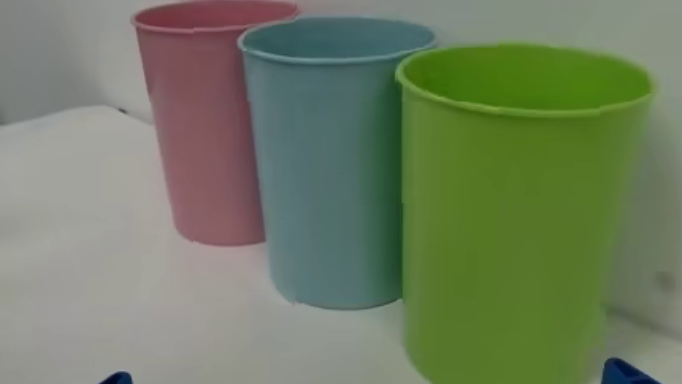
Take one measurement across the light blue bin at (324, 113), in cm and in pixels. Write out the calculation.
Real size ~ 26.3 cm
Edge pixels: (303, 303), (339, 18)
Apparent size = sqrt((339 - 303)**2 + (303 - 18)**2) = 287 px
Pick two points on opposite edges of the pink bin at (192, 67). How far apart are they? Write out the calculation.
Real size ~ 26.3 cm
Edge pixels: (214, 0), (214, 243)
Apparent size = 243 - 0 = 243 px
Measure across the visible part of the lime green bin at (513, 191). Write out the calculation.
Real size ~ 14.0 cm
Edge pixels: (403, 227), (615, 221)
Apparent size = sqrt((615 - 403)**2 + (227 - 221)**2) = 212 px
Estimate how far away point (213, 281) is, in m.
0.592
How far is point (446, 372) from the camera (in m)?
0.450
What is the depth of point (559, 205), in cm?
36.2
